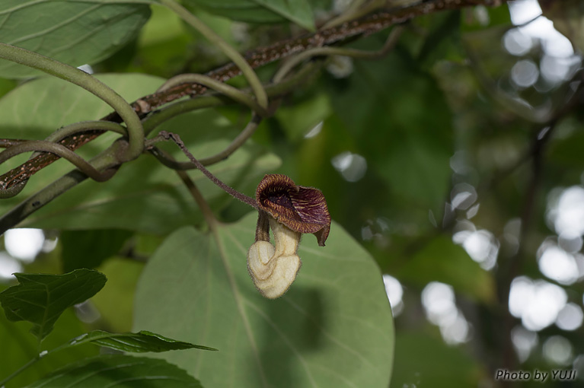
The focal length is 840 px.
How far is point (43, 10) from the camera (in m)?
0.364
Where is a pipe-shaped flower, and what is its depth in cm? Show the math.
Pixel: (285, 230)
Opposite edges: (266, 296), (298, 186)
Size in the image = sqrt((298 - 266)**2 + (296 - 186)**2) = 115 px
True size ~ 3.8 cm
Depth = focal length * true size / size in the image = 840 * 3.8 / 115 = 27.8 cm
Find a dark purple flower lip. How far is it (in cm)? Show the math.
Pixel: (295, 205)
Opposite edges: (260, 182), (330, 229)
Size in the image = sqrt((330 - 260)**2 + (229 - 182)**2) = 84 px
True size ~ 2.8 cm
Depth = focal length * true size / size in the image = 840 * 2.8 / 84 = 28.0 cm
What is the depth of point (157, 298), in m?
0.418
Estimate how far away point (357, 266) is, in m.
0.409
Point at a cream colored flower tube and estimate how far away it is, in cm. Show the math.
Pixel: (275, 261)
Opposite edges: (266, 297), (284, 225)
Size in the image = sqrt((284 - 266)**2 + (297 - 225)**2) = 74 px
True size ~ 2.5 cm
Depth = focal length * true size / size in the image = 840 * 2.5 / 74 = 28.4 cm
